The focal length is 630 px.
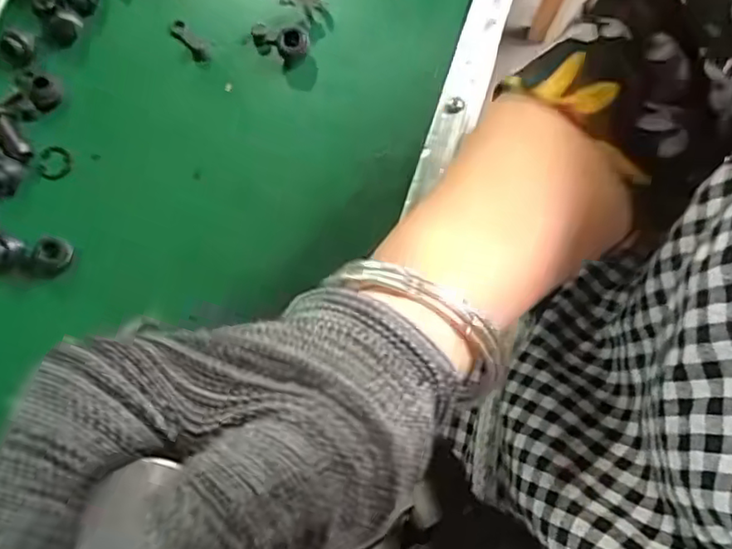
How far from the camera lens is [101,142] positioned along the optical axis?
1.140 ft

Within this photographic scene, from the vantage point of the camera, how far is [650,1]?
22.9 cm

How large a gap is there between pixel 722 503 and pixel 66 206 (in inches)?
12.82

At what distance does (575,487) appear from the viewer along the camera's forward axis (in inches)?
8.44

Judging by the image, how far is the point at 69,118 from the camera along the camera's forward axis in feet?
1.137

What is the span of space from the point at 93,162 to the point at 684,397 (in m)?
0.309

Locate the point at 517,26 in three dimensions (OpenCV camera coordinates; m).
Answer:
(0.285, -0.466, 1.179)

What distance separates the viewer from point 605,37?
0.745ft

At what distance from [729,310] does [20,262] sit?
0.314 m

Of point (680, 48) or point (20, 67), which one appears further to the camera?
point (20, 67)

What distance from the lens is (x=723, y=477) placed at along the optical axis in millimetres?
161

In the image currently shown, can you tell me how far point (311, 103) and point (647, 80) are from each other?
0.596ft

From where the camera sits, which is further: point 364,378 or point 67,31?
point 67,31

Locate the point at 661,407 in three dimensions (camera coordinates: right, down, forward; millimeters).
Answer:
(89, 40, 189)

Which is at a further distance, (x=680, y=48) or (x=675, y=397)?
(x=680, y=48)

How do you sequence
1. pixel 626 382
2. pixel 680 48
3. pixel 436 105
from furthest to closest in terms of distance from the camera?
pixel 436 105 > pixel 626 382 > pixel 680 48

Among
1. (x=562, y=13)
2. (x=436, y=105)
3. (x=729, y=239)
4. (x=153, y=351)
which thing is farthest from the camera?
(x=562, y=13)

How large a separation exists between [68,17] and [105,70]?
36 mm

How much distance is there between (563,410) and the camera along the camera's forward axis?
0.808 feet

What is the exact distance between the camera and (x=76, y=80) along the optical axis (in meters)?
0.349

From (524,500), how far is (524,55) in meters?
1.055

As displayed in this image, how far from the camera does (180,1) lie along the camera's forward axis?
0.359 m

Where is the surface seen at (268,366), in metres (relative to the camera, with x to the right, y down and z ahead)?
(-0.019, 0.018, 0.122)
